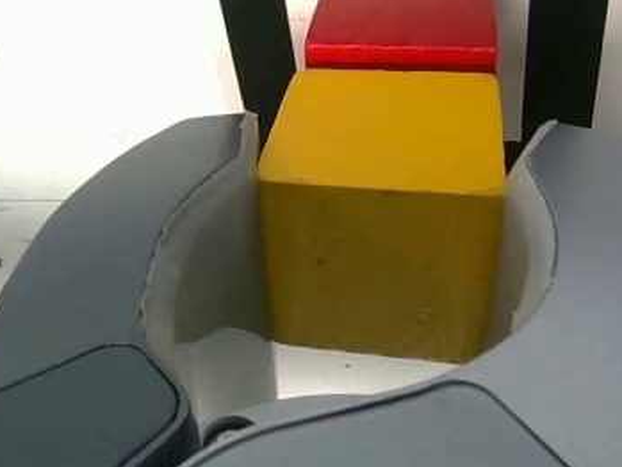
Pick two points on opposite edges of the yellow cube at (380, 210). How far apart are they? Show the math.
Actual span ≈ 5.3 cm
Opposite edges: (376, 353), (384, 71)
Apparent span = √((384 − 376)² + (353 − 71)²) = 282 px
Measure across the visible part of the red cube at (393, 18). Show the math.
Actual span ≈ 3.9 cm
Opposite edges: (313, 16), (495, 21)
Apparent span = √((495 − 313)² + (21 − 16)²) = 182 px
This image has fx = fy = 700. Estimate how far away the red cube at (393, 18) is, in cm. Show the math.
Depth = focal length × actual span ÷ apparent span = 700 × 3.9 ÷ 182 = 15.0 cm
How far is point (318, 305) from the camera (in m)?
0.120
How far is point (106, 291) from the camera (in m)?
0.082
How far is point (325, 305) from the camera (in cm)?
12.0
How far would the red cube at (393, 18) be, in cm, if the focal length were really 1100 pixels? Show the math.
Depth = focal length × actual span ÷ apparent span = 1100 × 3.9 ÷ 182 = 23.6 cm
